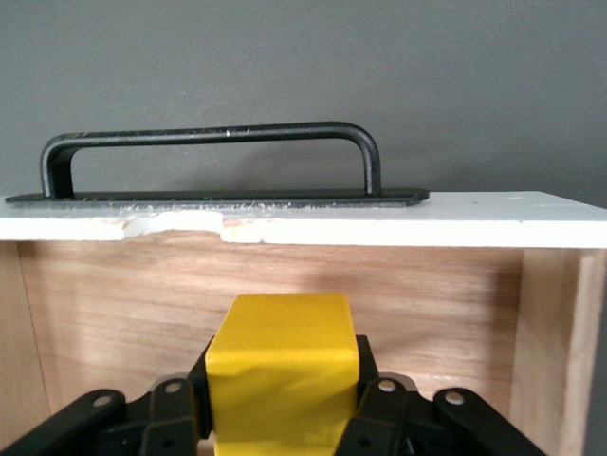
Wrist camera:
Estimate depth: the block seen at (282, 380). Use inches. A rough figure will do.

5 in

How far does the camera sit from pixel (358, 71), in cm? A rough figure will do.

28 cm

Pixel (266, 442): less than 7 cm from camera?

nope

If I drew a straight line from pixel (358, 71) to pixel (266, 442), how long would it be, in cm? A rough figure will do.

25 cm

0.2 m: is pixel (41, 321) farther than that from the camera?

yep

